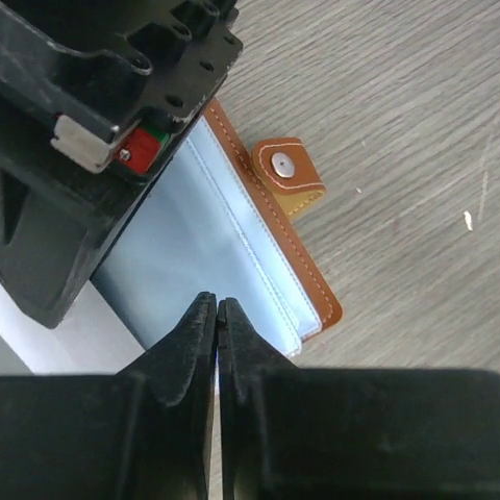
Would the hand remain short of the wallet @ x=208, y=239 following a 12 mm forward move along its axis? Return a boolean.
true
